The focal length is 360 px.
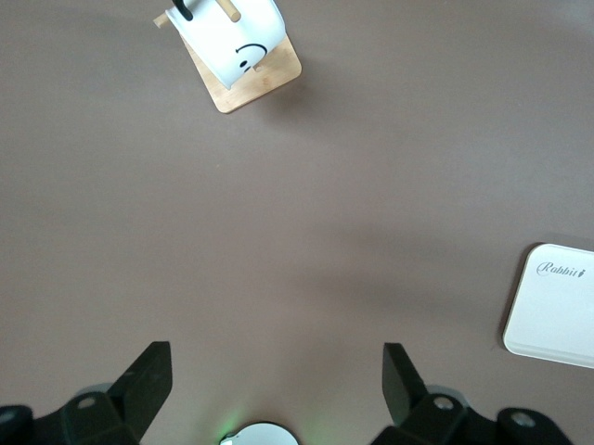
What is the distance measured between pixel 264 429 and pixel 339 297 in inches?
12.41

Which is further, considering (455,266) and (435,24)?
(455,266)

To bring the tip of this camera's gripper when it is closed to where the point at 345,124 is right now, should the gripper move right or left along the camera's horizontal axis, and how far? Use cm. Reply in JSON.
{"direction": "right", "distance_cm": 9.0}

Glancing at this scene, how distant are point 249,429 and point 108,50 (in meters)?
0.76

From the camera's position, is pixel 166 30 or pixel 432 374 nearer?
pixel 166 30

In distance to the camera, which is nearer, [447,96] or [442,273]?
[447,96]

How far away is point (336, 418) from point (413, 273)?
33.9 cm

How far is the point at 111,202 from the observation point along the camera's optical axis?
66.2 cm

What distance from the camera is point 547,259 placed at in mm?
656

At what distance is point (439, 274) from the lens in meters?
0.67

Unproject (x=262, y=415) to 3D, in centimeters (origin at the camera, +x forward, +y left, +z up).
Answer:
(73.1, 7.7, -38.8)

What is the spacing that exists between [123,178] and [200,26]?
1.331ft

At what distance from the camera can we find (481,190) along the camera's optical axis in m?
0.64

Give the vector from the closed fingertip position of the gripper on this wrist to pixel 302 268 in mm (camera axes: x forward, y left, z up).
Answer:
(511, -14, -16)

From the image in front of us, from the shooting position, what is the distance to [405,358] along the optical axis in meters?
0.14

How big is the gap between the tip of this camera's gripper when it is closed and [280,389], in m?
0.62

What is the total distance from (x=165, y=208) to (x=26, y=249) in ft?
0.94

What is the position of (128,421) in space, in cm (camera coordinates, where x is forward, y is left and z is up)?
(11.6, 5.6, -6.4)

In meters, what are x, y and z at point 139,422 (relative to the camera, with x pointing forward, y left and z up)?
(0.123, 0.055, -0.068)

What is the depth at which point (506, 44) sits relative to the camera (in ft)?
1.97

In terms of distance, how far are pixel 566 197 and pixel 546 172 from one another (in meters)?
0.06

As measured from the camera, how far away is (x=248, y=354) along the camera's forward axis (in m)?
0.71

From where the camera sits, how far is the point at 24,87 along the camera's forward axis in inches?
24.81

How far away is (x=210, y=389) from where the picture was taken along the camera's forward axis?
28.50 inches

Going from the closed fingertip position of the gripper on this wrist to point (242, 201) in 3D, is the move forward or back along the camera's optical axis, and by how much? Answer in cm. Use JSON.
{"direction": "forward", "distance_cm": 49.3}
